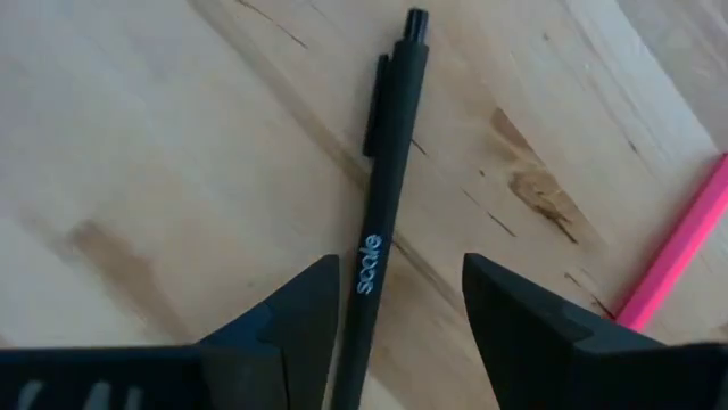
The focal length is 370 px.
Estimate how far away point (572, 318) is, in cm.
6.8
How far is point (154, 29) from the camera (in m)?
0.106
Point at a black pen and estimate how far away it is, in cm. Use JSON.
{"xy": [381, 194], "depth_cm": 10.8}
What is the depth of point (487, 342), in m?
0.089
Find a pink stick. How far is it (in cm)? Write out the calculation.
Location: (683, 244)
Opposite edges: (668, 235), (695, 254)
Apparent size = √((695 - 668)² + (254 - 235)²) = 33 px
Real size ≈ 1.0 cm
Distance = focal length × real size / apparent size = 370 × 1.0 / 33 = 11.2 cm
